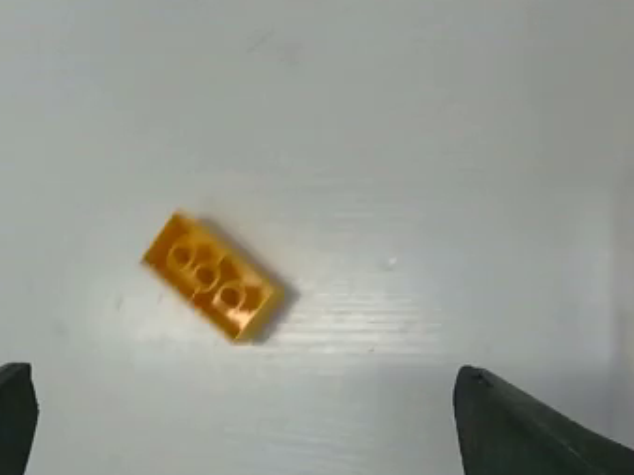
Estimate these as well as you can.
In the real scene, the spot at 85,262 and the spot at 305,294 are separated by 0.123 m, point to point.
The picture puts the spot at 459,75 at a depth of 0.346 m.
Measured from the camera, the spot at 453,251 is 0.336 m away.
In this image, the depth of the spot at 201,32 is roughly 0.384 m.
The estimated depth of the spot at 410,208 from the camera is 0.344 m.
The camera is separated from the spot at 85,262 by 0.384 m.
